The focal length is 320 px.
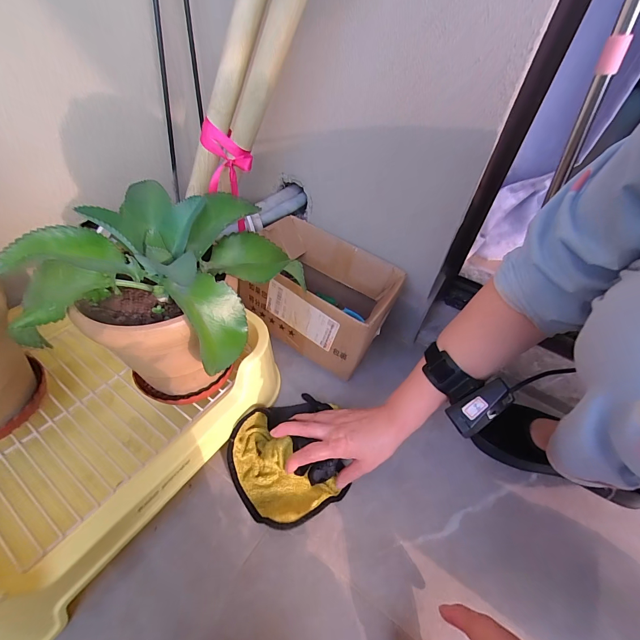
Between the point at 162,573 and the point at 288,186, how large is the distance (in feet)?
1.91

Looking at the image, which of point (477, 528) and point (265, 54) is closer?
point (265, 54)

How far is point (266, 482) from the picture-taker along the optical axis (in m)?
0.43

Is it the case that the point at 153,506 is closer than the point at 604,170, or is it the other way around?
the point at 604,170

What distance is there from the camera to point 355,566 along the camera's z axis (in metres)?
0.38

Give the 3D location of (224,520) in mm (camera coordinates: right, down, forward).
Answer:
(-117, 247, 399)

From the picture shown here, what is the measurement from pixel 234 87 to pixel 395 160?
0.23 m

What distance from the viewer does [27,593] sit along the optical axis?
0.28 meters

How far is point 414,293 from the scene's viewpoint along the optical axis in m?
0.54

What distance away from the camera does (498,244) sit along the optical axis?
0.72 metres

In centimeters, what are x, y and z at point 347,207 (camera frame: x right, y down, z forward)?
(4.5, -18.3, 52.5)

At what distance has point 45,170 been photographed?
435mm

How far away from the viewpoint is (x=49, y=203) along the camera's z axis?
0.46 metres

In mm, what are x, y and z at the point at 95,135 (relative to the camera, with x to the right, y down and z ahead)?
(-323, -265, 466)

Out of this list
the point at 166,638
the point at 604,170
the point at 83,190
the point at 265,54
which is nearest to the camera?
the point at 604,170

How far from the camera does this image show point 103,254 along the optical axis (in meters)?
0.32

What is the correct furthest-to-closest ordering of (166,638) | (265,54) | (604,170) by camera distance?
(265,54) > (166,638) > (604,170)

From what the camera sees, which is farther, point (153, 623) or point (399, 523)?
point (399, 523)

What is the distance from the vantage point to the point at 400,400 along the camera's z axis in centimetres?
39.6

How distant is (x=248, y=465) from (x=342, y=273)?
33.9cm

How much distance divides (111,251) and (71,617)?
369 mm

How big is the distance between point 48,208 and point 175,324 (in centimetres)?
32.9

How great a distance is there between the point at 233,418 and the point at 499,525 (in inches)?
14.76
